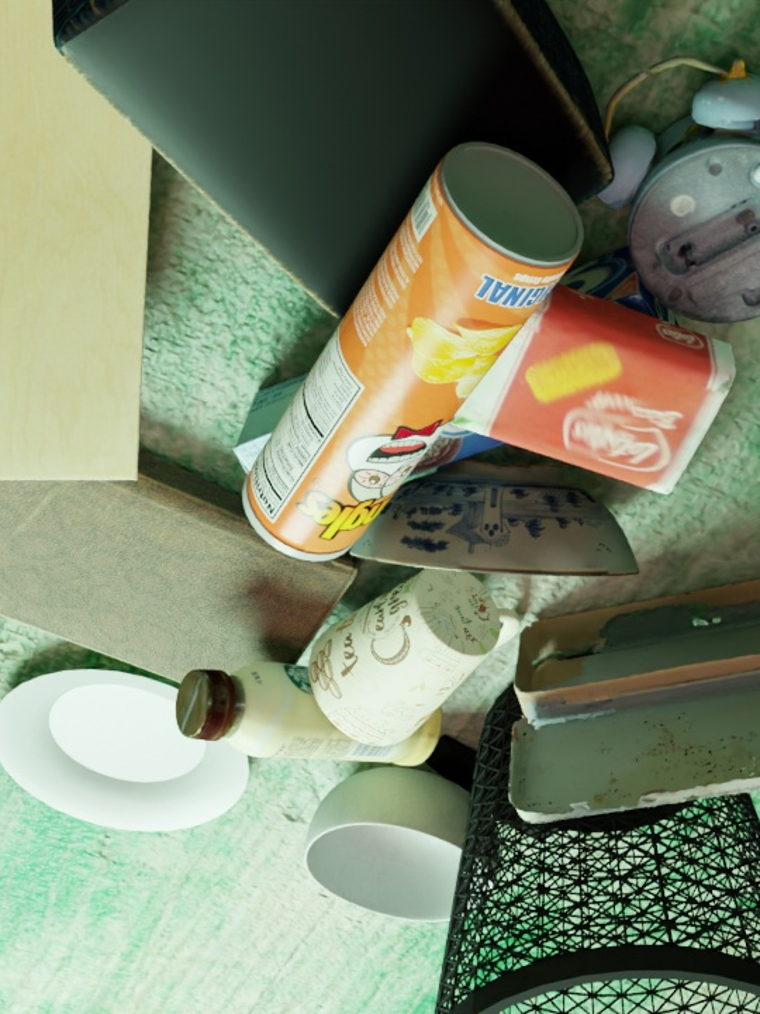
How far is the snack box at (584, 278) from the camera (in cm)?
65.1
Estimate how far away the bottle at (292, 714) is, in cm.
77.9
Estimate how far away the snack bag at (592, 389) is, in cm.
58.8
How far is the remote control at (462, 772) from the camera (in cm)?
90.4
